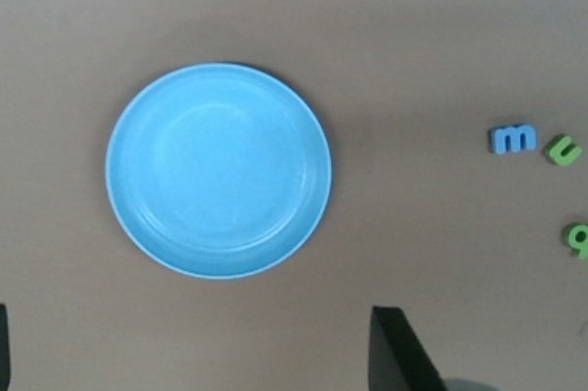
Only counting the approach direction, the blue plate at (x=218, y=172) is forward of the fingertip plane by 39.8 cm.
